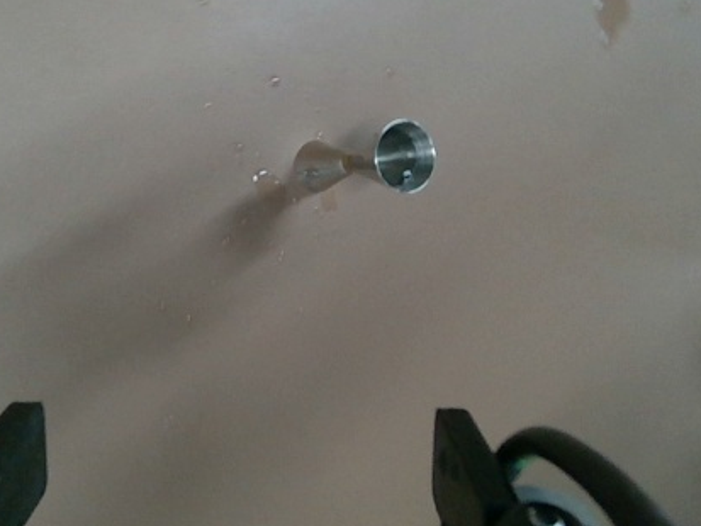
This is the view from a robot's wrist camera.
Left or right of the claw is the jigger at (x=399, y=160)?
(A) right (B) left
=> A
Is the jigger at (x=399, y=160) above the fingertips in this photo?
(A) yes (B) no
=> A
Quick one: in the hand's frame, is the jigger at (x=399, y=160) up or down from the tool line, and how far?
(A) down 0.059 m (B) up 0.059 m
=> B
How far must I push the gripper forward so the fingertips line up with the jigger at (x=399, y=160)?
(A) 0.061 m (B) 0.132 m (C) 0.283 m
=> C
